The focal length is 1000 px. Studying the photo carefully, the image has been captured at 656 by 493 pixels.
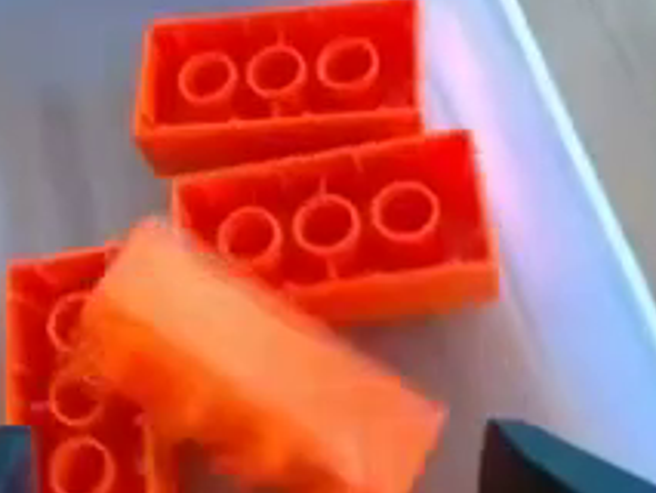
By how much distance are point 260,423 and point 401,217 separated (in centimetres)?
5.2

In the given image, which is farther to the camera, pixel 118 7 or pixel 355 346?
pixel 118 7

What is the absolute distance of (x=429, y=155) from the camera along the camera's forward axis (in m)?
0.202

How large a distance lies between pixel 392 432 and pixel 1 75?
0.440 ft

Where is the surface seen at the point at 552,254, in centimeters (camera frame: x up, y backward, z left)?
(-0.2, -20.0, -4.2)

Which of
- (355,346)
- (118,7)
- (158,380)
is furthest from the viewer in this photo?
(118,7)

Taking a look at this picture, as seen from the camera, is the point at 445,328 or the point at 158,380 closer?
the point at 158,380

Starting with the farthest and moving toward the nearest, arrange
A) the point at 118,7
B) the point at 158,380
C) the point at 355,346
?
the point at 118,7 > the point at 355,346 > the point at 158,380

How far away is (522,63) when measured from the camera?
0.569 feet

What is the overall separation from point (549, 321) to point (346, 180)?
50mm

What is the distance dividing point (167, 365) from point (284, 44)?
0.284 feet

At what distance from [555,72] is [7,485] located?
18.8 cm

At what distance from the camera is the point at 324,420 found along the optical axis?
0.172 meters

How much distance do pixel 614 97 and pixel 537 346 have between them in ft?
0.211

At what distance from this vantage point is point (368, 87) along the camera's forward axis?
21.4 centimetres

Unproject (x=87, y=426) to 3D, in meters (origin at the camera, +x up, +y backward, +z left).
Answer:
(-0.036, -0.192, 0.048)

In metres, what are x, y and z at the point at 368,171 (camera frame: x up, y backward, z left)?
(0.015, -0.204, -0.007)

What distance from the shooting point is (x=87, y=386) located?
0.644ft

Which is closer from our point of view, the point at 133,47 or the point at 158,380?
the point at 158,380

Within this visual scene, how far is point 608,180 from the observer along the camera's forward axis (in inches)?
9.07

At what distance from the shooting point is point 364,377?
17.7 cm

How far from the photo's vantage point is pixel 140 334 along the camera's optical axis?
0.583 ft

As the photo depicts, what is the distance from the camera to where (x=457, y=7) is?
207 millimetres
